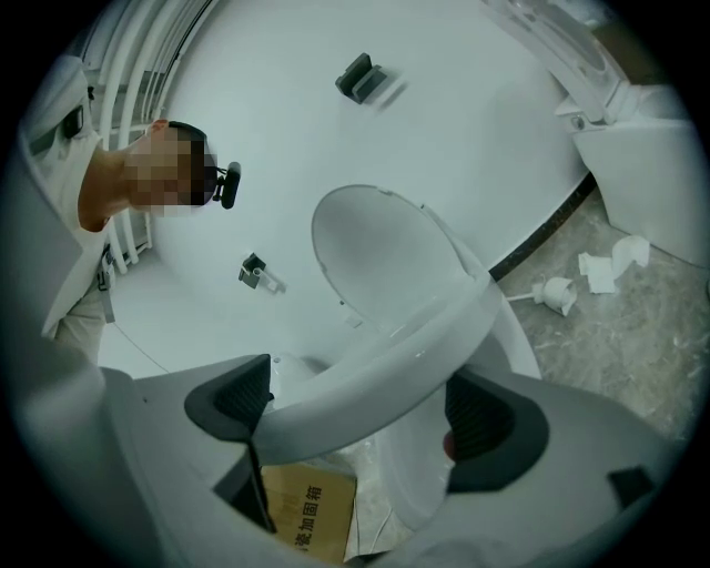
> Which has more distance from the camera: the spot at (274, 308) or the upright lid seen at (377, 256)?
The spot at (274, 308), by depth.
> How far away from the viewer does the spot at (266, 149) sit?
The depth is 59.8 cm.
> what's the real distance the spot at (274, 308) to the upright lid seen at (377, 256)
98.7 cm or so.
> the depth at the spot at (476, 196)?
Approximately 53.9 cm.
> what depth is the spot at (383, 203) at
About 38.7 cm.
